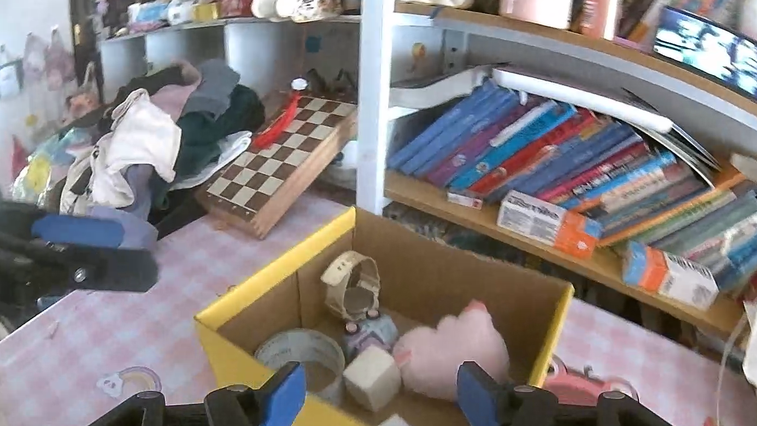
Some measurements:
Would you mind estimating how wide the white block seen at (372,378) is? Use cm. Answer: It measures about 4.7 cm.
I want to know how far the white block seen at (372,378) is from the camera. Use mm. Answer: Maybe 326 mm.
